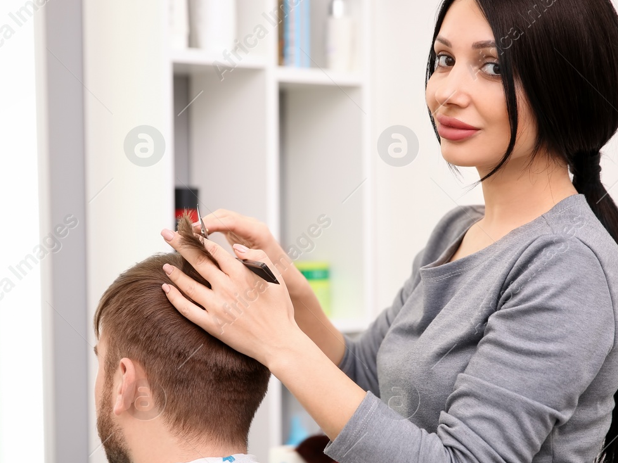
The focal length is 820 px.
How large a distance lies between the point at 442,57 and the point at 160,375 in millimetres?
649

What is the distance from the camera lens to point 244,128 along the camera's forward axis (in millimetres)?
2150

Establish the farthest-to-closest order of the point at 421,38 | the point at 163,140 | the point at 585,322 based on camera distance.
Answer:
the point at 421,38
the point at 163,140
the point at 585,322

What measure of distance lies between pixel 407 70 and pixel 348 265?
56 centimetres

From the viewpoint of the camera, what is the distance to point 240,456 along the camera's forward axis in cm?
125

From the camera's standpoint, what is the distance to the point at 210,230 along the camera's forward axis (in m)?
1.29

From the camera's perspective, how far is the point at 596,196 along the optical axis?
1267 mm

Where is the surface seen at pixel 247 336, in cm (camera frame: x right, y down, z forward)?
(-8, 14, 109)

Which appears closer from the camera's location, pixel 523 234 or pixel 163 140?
pixel 523 234

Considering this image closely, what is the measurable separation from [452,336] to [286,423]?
134 centimetres

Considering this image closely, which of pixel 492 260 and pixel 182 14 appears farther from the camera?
pixel 182 14

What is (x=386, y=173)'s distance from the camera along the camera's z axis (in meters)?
2.35

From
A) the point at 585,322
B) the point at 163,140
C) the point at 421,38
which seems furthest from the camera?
the point at 421,38

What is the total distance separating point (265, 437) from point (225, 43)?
1000 millimetres

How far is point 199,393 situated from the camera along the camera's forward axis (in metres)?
1.24

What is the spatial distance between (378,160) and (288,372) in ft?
4.43

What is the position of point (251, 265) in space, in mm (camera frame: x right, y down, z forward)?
(-80, 48, 1136)

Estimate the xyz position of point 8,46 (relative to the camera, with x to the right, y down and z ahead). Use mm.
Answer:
(-662, -408, 1797)

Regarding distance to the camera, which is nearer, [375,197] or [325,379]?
[325,379]

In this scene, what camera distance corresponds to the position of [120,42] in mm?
1971

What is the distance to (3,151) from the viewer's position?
1800 millimetres

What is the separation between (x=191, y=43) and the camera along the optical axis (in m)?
2.04

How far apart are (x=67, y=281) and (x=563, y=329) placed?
1.35m
